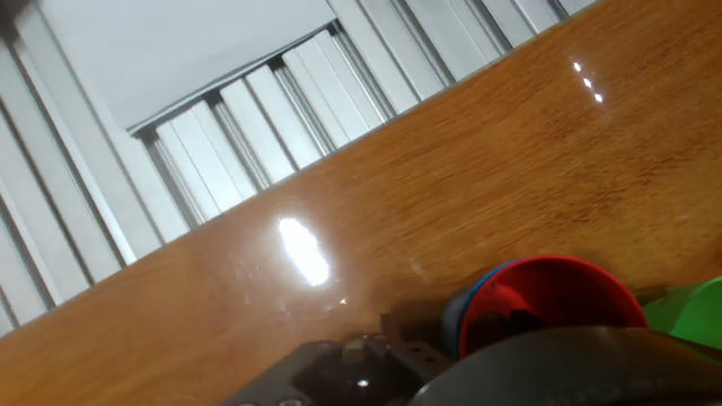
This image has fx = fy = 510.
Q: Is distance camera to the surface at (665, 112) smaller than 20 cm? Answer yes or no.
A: no
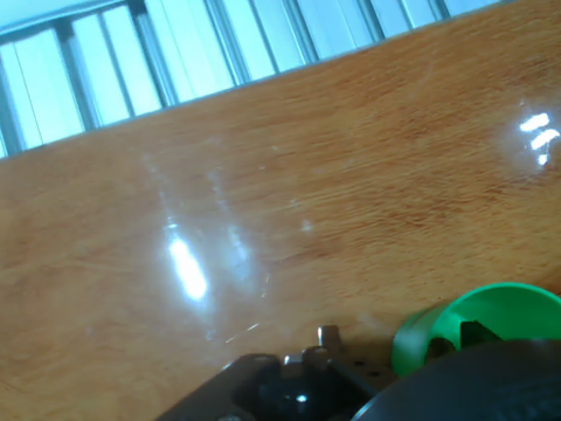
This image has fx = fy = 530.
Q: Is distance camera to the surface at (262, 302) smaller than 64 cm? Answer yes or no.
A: yes
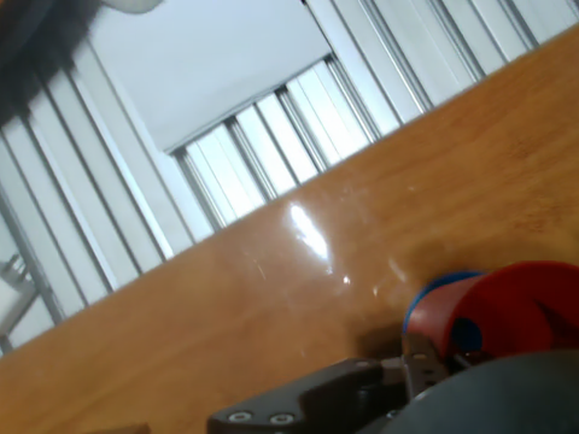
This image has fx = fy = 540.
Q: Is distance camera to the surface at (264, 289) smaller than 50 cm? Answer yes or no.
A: yes
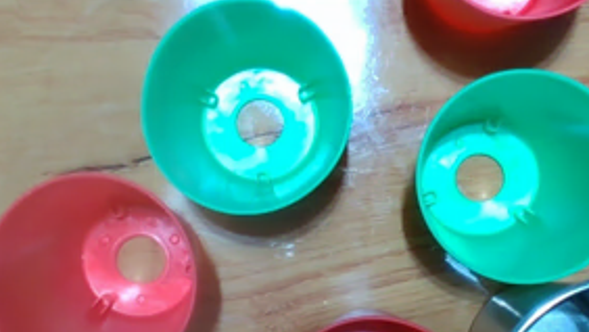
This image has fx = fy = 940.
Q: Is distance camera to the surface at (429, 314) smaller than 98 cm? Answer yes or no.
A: yes
